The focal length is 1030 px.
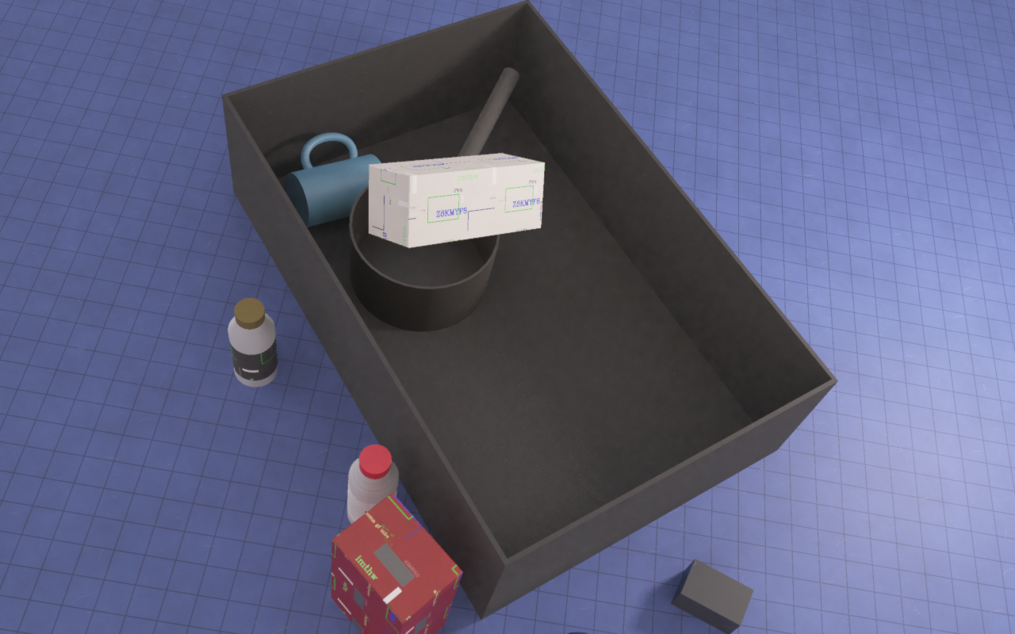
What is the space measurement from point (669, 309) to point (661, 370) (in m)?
0.086

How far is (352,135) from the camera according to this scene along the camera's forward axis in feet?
4.263

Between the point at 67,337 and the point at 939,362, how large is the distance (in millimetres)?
1036

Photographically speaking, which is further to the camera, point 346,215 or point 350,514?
point 346,215

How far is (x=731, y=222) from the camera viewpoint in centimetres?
136.1

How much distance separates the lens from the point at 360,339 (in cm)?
102.1

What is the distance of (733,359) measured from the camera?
1186 millimetres

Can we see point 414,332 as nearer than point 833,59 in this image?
Yes

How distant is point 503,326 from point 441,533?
0.281 metres

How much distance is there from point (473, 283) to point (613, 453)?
246 millimetres

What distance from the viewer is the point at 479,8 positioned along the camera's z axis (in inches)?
59.27

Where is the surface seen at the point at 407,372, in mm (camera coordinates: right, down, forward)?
(-114, 62, 1170)

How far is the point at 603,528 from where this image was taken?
100.0cm

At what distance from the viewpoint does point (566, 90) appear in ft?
4.183

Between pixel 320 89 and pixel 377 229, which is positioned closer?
pixel 377 229

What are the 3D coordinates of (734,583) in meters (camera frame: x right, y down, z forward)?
(0.233, 0.274, 1.059)

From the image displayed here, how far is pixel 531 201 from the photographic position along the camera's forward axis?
44.10 inches
